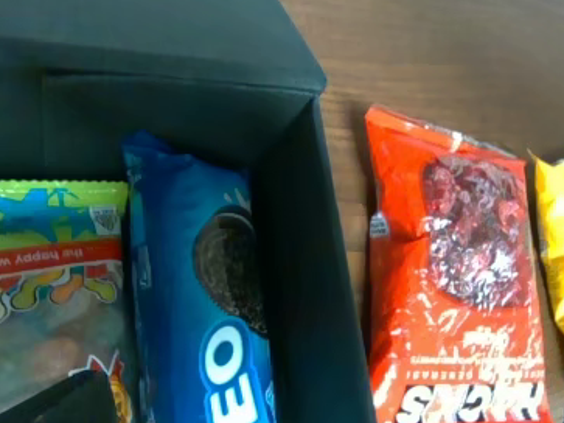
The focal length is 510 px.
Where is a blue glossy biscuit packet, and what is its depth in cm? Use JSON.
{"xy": [196, 285], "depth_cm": 16.1}
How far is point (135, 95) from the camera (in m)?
0.142
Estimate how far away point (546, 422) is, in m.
0.254
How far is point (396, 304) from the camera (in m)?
0.220
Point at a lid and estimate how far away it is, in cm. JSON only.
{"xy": [168, 5], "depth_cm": 15.6}
